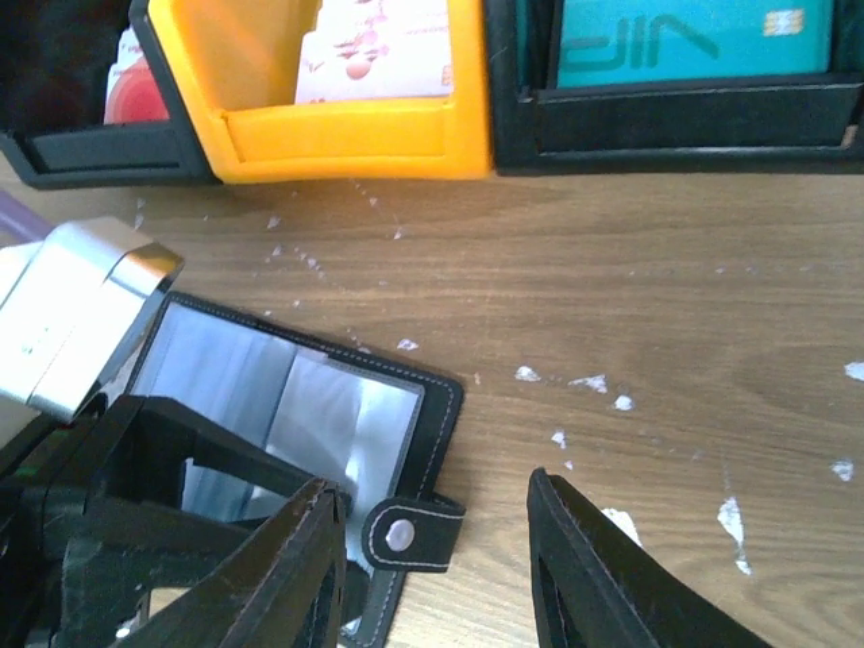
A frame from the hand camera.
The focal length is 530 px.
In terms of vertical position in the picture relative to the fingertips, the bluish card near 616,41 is further up.
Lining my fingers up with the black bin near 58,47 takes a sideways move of 0.19 m to the left.
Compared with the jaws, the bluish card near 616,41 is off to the right.
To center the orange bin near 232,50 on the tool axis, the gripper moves 0.08 m to the left and 0.08 m up.
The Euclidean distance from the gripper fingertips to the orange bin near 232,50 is 0.20 m.
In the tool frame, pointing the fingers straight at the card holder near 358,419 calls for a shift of 0.03 m to the left and 0.05 m down.
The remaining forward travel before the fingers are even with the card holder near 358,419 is 0.10 m.
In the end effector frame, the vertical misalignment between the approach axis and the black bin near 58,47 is 0.08 m up.
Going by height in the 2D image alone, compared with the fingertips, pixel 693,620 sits lower.
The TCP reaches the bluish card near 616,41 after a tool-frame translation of 0.07 m to the right, 0.08 m up and 0.15 m forward.
